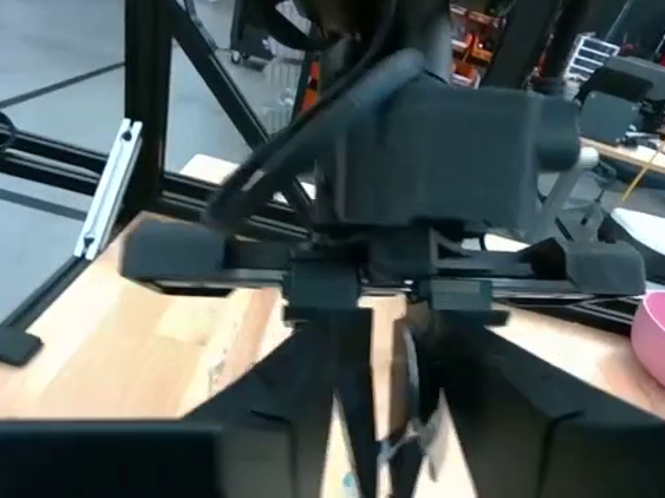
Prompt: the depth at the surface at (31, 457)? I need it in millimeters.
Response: 36

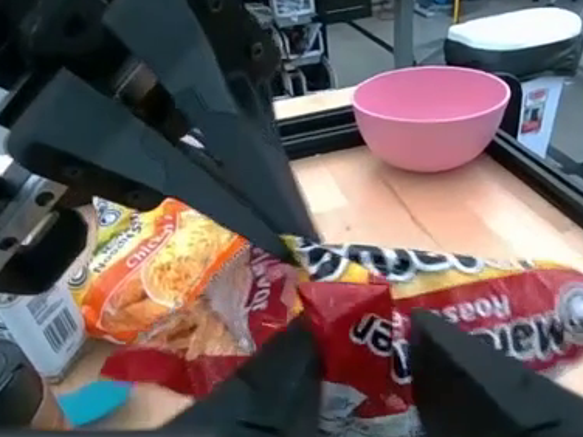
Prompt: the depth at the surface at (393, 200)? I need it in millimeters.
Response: 465

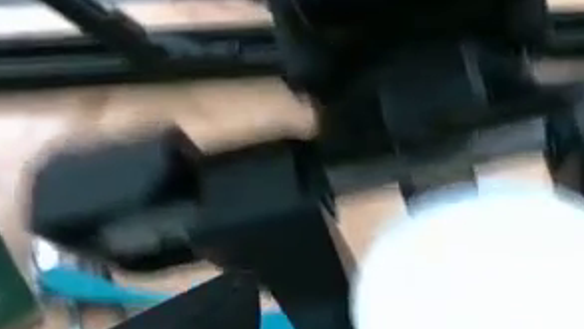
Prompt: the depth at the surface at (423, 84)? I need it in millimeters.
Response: 140

